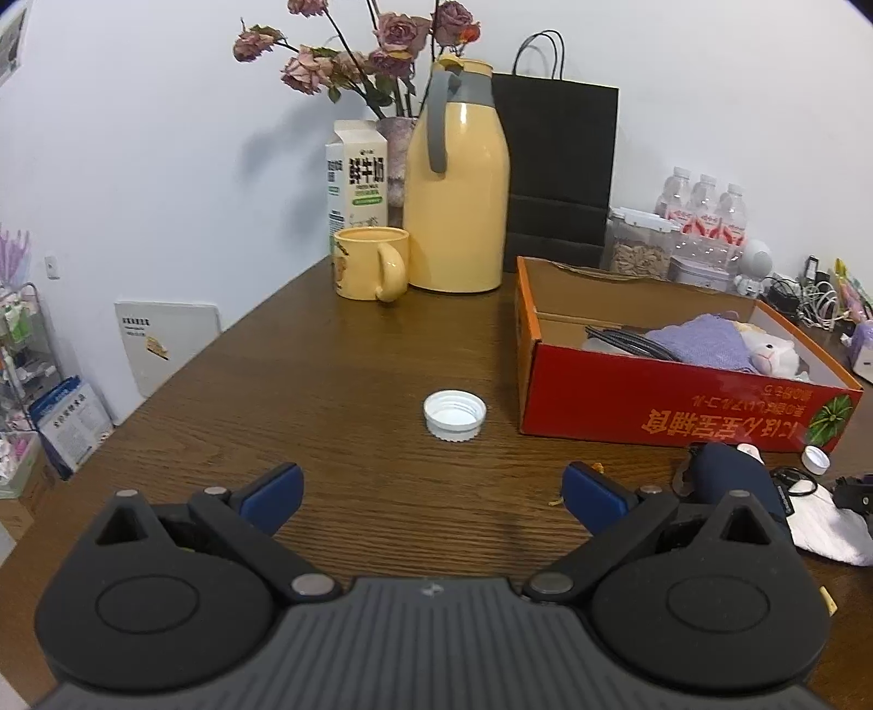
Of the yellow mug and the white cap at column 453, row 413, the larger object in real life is the yellow mug.
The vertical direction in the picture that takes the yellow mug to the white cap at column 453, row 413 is down.
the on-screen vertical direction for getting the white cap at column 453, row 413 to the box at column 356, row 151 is up
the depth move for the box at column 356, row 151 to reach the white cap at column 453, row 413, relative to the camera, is closer
